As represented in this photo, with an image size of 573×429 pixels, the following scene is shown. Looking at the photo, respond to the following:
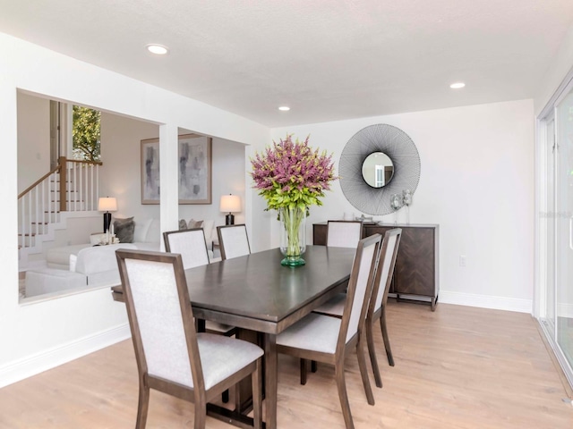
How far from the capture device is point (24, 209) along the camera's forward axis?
611 centimetres

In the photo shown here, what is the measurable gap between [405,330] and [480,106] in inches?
105

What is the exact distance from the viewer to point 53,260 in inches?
216

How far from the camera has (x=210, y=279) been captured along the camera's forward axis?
216cm

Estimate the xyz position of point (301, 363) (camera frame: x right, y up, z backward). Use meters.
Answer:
(0.10, -0.98, -2.41)

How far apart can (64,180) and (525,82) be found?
710 centimetres

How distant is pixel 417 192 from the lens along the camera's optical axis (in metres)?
4.52

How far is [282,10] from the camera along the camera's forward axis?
2111mm

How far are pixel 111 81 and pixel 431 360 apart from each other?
11.2ft

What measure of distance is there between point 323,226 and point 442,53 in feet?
8.10

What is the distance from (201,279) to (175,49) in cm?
168

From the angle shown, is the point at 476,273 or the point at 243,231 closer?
the point at 243,231

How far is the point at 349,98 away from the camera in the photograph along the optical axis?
3898mm

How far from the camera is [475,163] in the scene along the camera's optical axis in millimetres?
4199

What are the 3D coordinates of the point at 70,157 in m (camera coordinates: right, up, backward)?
(-4.49, 1.18, -7.59)

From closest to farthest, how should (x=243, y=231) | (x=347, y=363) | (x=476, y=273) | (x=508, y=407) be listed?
1. (x=508, y=407)
2. (x=347, y=363)
3. (x=243, y=231)
4. (x=476, y=273)

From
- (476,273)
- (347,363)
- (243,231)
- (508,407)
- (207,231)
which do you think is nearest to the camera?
(508,407)

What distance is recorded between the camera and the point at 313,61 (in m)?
2.87

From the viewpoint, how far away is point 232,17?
2.20 meters

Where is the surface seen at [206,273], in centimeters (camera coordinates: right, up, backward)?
(-51, -38, -235)

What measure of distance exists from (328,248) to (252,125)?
231 cm

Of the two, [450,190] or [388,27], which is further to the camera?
[450,190]
